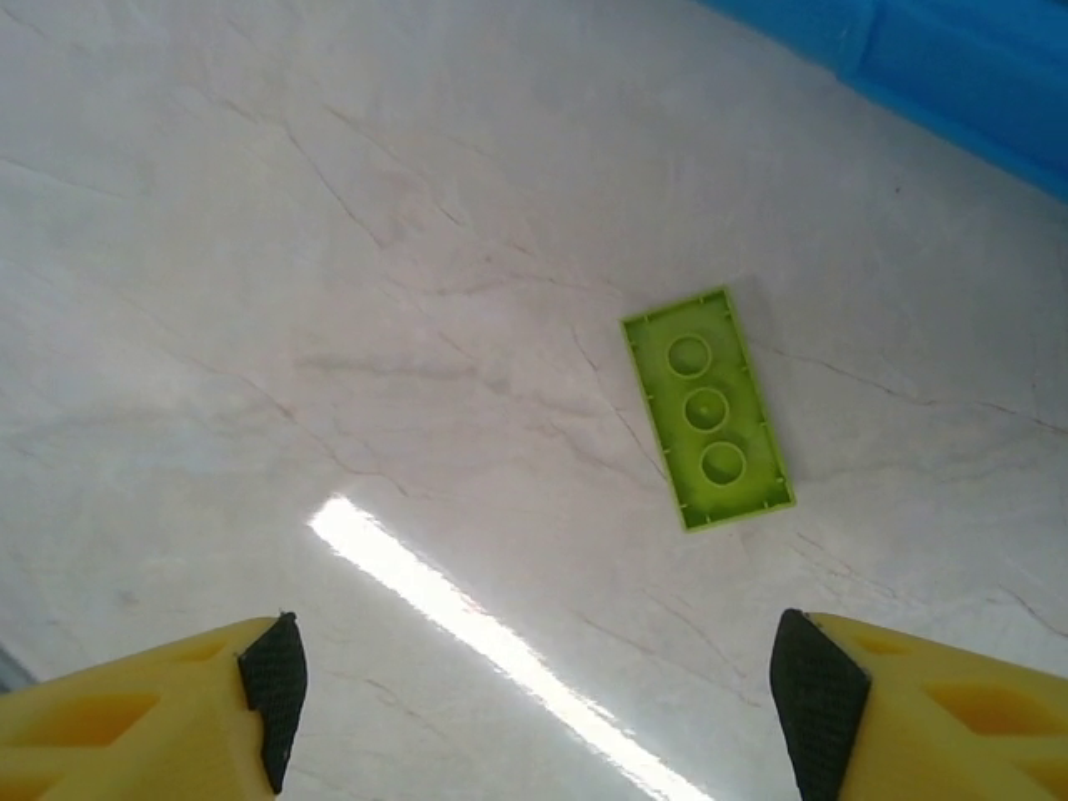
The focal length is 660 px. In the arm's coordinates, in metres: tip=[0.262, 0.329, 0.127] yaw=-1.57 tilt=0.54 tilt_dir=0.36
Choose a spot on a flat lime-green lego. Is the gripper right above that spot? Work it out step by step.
Flat lime-green lego: at (706, 406)
Going straight down, the gripper lands at: (611, 531)
Gap right in the image ≈ 0.029 m
Gap up in the image ≈ 0.037 m
Image right, in the arm's axes = (cos(yaw), sin(yaw)) = (cos(-1.57), sin(-1.57)) = (0.001, -1.000)
Image up, in the arm's axes = (-sin(yaw), cos(yaw)) = (1.000, 0.001)
Move = gap right · image right + gap up · image up = 0.029 · (0.001, -1.000) + 0.037 · (1.000, 0.001) = (0.037, -0.029) m
New position = tip + move = (0.262, 0.329) + (0.037, -0.029) = (0.299, 0.300) m
Distance to move = √(0.037² + (-0.029)²) = 0.047 m
Lined up (within 0.02 m)? 0.047 ≥ 0.02, so no
